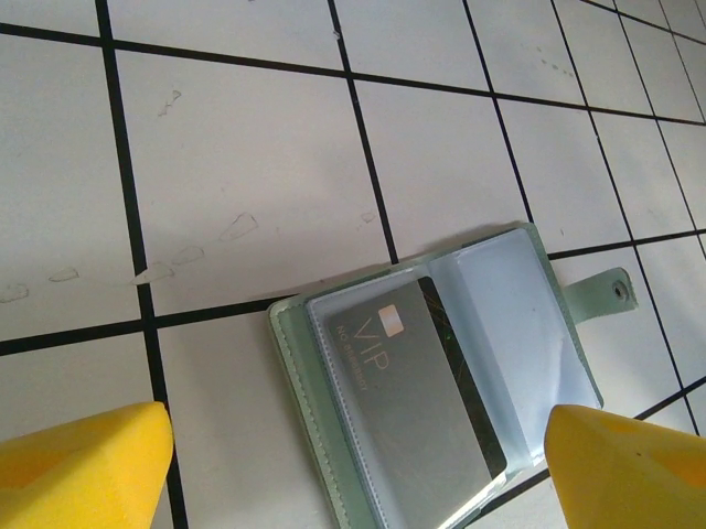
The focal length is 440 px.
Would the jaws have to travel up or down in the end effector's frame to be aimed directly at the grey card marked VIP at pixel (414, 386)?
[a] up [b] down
b
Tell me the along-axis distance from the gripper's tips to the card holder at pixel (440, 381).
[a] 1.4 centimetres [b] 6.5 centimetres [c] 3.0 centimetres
b
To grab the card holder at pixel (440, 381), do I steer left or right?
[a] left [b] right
b
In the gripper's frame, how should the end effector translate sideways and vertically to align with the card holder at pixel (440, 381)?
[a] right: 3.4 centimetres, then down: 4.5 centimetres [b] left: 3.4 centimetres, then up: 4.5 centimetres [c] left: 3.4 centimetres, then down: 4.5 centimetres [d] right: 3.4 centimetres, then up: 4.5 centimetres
a
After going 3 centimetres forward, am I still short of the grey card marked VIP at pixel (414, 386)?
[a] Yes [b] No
a
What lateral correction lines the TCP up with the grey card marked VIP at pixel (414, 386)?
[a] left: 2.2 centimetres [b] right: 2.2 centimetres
b
